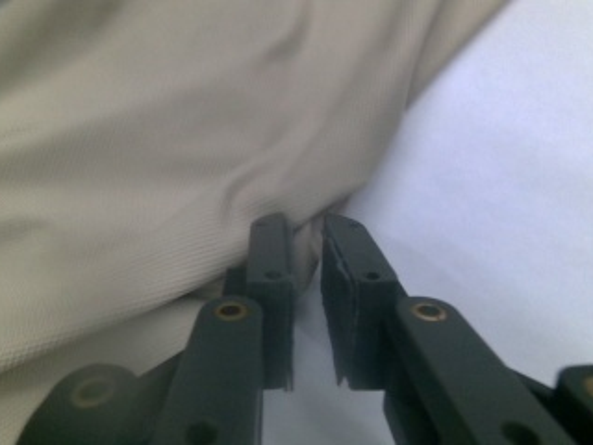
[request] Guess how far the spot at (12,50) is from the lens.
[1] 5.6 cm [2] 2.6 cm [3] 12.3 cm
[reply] [3] 12.3 cm
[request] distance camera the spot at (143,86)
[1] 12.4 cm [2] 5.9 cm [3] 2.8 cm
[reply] [1] 12.4 cm
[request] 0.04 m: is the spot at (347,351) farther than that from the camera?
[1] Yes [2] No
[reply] [1] Yes
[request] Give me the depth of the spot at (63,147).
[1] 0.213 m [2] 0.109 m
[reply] [2] 0.109 m
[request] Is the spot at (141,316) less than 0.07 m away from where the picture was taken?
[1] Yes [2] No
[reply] [2] No
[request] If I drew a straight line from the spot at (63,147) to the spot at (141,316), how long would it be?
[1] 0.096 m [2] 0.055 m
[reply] [2] 0.055 m
